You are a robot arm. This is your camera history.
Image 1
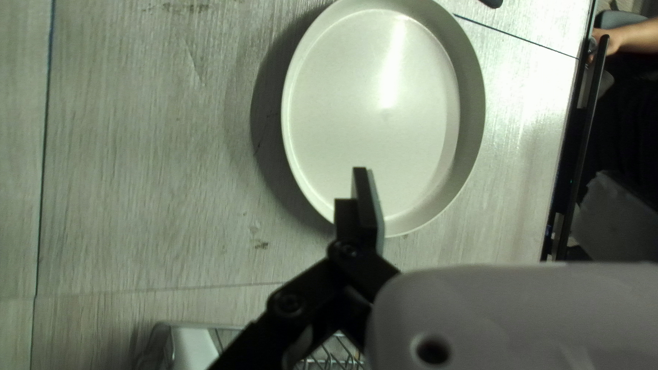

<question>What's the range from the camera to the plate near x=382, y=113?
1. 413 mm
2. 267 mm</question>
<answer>1</answer>
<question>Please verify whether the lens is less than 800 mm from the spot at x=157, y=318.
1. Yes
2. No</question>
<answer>1</answer>
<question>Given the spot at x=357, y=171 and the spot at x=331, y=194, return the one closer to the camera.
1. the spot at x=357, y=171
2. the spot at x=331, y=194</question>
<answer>1</answer>
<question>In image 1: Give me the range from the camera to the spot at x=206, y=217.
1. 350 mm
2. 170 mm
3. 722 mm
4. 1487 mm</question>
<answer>1</answer>
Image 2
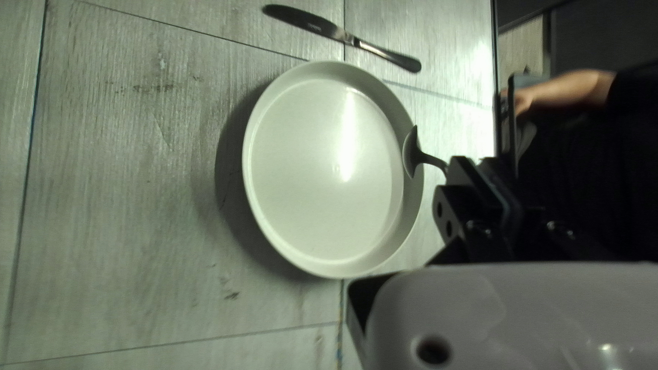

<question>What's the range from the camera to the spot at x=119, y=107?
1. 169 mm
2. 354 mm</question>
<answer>2</answer>
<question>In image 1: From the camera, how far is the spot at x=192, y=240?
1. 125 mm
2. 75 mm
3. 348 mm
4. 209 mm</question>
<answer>3</answer>
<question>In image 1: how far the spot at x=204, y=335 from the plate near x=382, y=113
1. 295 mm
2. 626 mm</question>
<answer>1</answer>
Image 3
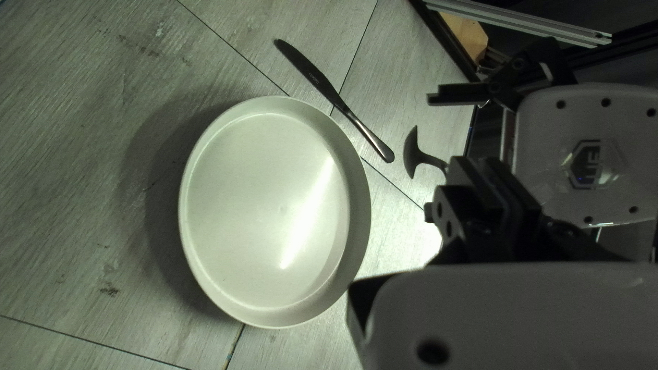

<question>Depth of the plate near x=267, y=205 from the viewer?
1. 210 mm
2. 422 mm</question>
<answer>2</answer>
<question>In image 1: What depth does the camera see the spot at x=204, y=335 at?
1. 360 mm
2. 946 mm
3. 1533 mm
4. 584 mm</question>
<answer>1</answer>
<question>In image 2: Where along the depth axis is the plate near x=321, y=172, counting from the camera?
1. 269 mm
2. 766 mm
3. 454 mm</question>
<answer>3</answer>
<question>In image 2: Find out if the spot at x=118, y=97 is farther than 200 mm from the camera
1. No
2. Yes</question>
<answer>2</answer>
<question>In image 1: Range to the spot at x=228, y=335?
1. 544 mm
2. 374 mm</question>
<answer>2</answer>
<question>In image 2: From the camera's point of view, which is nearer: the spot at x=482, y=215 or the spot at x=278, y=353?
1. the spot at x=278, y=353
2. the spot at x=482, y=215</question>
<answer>2</answer>
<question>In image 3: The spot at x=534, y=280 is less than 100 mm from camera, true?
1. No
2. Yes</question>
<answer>2</answer>
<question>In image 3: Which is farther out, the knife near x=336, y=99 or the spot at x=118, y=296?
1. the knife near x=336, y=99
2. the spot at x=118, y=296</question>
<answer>1</answer>
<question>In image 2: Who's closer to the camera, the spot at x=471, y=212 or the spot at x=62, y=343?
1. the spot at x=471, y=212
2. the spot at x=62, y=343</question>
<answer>1</answer>
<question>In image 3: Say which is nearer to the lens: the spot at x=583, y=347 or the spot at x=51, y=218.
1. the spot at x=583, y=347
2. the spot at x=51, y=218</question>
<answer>1</answer>
